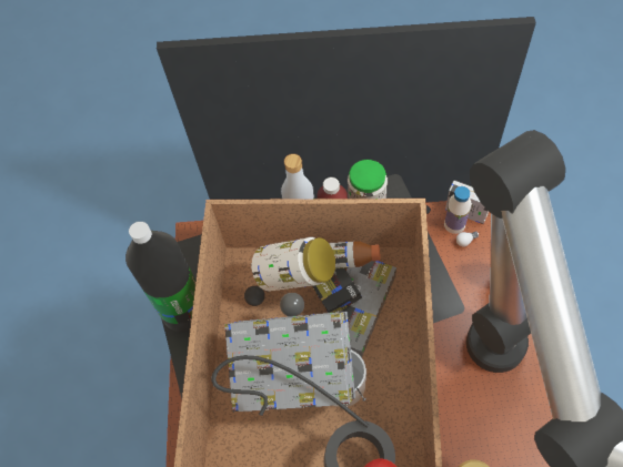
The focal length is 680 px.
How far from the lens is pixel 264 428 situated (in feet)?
3.957

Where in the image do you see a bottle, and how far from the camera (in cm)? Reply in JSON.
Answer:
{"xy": [162, 275], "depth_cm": 111.5}

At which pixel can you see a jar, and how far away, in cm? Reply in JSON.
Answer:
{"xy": [293, 264], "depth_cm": 116.8}

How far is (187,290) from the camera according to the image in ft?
3.943

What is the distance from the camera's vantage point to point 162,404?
6.985 feet

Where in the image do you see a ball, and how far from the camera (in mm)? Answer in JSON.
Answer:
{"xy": [291, 304], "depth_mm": 1164}

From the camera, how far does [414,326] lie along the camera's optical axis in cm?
128.4

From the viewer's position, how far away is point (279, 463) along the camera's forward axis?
1.174m

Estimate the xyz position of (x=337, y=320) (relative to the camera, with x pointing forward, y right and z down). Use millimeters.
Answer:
(1099, 42, 141)

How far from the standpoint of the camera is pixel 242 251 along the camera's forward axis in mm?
1390

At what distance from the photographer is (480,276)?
1332 millimetres

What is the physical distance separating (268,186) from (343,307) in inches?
28.54

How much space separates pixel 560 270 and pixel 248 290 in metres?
0.640

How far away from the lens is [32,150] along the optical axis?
2.659 meters

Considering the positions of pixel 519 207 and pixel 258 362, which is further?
pixel 258 362

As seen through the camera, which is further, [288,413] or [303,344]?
[288,413]

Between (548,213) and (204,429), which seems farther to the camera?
(204,429)

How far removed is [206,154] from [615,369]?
1425 millimetres

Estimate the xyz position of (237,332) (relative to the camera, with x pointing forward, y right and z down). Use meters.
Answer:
(1.143, -0.124, 0.166)

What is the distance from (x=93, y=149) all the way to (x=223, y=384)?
5.426ft
